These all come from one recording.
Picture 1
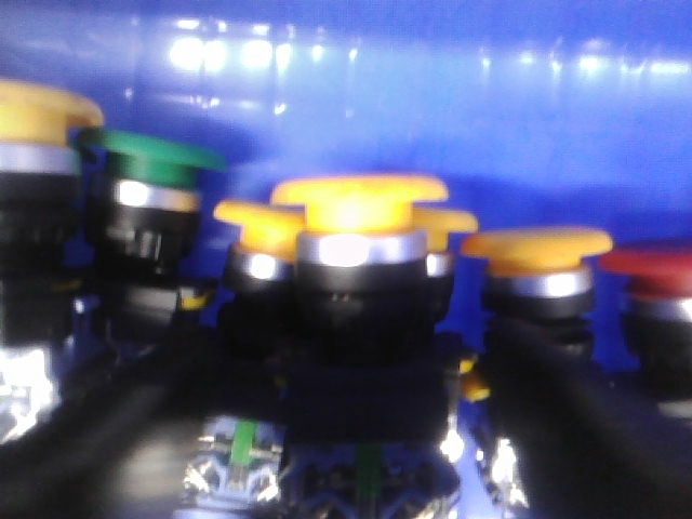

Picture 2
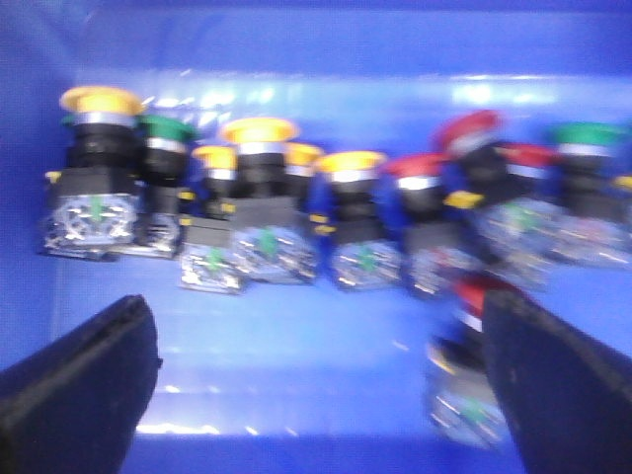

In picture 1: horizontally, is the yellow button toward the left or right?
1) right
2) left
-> 1
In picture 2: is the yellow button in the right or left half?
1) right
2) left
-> 2
